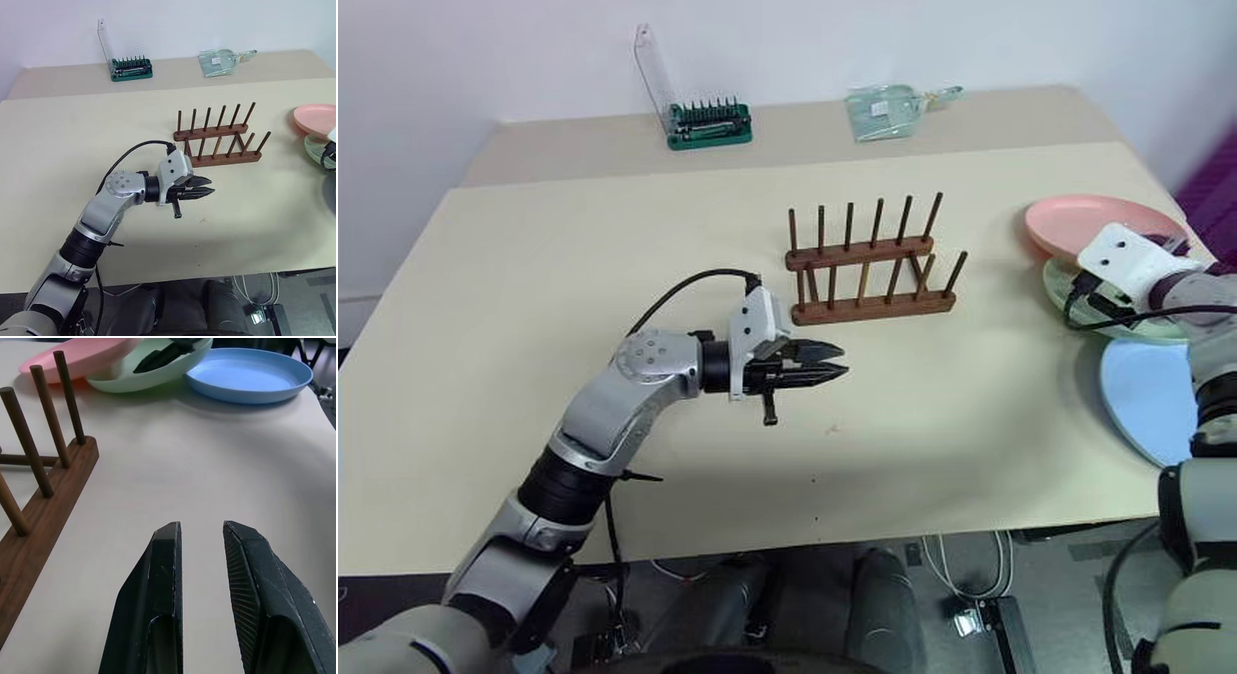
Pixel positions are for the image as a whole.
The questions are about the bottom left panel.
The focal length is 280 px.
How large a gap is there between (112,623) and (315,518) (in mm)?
205

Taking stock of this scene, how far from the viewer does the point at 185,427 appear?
0.322 m

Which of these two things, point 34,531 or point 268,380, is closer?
point 34,531

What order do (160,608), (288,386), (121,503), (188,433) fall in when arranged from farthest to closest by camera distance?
(288,386) > (188,433) > (121,503) > (160,608)

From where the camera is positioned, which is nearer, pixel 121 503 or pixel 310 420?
pixel 121 503

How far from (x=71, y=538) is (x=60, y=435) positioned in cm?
8.1

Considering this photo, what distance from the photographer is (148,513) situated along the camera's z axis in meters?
0.222

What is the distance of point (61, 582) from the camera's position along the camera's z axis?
0.592 feet

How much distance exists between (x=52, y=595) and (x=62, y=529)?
0.178 ft

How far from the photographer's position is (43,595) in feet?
0.569

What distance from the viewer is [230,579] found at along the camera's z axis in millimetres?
86

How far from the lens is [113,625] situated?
0.201 feet

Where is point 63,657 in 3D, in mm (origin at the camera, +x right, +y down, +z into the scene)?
(-55, 80, 146)

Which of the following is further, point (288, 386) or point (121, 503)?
point (288, 386)

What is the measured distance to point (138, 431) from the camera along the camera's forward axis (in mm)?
314

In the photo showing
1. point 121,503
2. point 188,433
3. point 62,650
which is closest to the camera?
point 62,650

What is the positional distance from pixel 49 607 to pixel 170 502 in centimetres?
11.7

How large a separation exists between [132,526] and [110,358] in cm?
22.9

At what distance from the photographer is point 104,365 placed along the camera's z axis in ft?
1.108

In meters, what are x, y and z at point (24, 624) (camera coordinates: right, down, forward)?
(-0.082, 0.068, 0.159)

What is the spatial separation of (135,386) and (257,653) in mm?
349

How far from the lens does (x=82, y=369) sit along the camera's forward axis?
341 mm

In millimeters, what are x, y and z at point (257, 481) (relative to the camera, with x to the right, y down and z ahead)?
(82, -22, 250)
